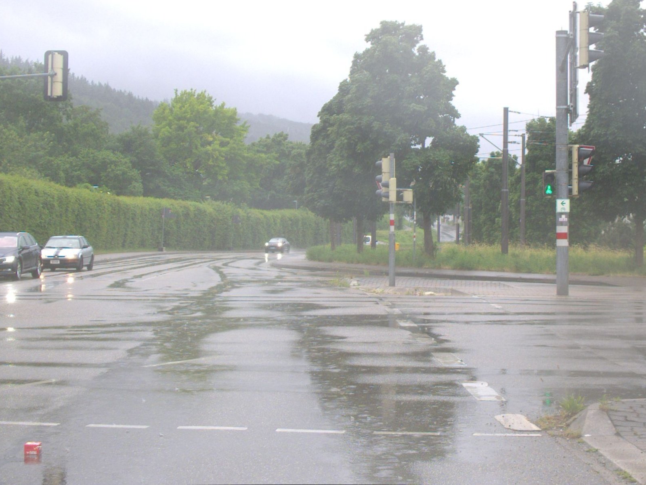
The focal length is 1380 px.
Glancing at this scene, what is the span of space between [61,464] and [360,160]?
44.4 meters

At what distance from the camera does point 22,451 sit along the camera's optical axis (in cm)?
916

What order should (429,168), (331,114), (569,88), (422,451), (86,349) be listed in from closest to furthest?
(422,451) < (86,349) < (569,88) < (429,168) < (331,114)

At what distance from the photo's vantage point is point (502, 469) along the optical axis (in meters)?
8.61

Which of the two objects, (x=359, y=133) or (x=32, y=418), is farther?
(x=359, y=133)

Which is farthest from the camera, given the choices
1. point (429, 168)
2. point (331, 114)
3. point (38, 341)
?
point (331, 114)

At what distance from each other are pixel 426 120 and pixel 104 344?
36294 mm

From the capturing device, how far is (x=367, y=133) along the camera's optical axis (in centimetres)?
5298

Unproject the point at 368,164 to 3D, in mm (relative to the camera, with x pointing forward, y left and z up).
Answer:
(52933, -1716, 2955)

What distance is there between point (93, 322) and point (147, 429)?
11.1 metres

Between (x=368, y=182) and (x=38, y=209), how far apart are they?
21.6m

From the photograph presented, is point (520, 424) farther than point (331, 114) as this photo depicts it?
No

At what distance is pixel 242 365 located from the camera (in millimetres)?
15118

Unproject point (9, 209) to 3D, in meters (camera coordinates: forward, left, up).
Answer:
(62.23, 14.17, 1.50)

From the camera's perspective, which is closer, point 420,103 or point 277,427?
point 277,427

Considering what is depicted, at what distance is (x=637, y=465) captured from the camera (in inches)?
348

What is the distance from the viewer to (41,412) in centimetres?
1094

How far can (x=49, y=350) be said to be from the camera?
16.4 m

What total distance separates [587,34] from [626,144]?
1418cm

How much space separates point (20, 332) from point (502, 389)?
331 inches

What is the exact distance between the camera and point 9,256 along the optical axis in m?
41.7

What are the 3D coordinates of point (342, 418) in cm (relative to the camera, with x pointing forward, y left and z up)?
(1078, -15, -136)

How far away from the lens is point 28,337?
18.4 metres
